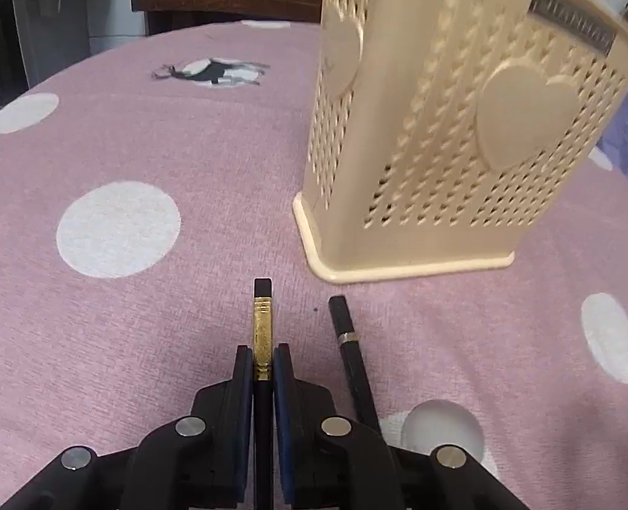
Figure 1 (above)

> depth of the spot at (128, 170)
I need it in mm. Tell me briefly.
202 millimetres or so.
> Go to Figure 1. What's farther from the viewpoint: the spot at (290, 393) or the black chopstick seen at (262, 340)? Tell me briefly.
Looks like the black chopstick seen at (262, 340).
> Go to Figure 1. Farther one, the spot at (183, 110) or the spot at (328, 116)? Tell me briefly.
The spot at (183, 110), it's more distant.
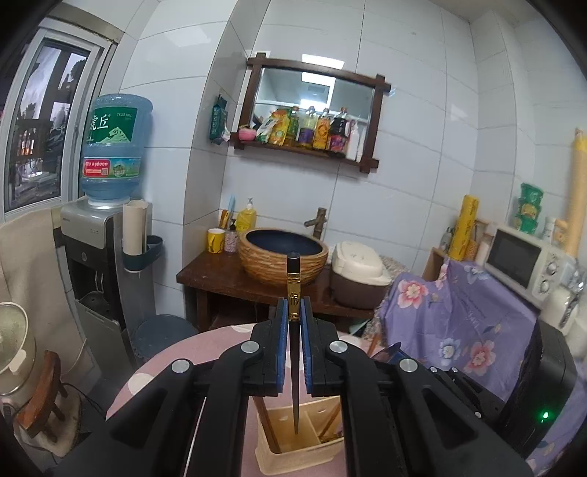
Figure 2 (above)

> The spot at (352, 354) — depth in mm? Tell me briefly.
That's 72 millimetres.
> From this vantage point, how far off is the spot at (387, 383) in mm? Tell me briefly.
Roughly 60 millimetres from the viewpoint.
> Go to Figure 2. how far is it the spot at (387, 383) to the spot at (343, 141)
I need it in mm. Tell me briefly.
My estimate is 1057 millimetres.
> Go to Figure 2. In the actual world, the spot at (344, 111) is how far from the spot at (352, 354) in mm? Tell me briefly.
~1127 millimetres
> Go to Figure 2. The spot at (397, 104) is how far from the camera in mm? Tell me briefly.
That's 968 millimetres.
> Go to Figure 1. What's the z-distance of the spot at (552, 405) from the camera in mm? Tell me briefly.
Approximately 150 millimetres.
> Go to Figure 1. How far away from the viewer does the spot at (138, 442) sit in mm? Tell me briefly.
That's 112 millimetres.
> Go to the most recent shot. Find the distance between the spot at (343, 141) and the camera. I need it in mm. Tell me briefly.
Close to 951 millimetres.
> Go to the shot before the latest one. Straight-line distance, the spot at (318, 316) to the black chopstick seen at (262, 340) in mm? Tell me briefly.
Around 46 millimetres, point to point.
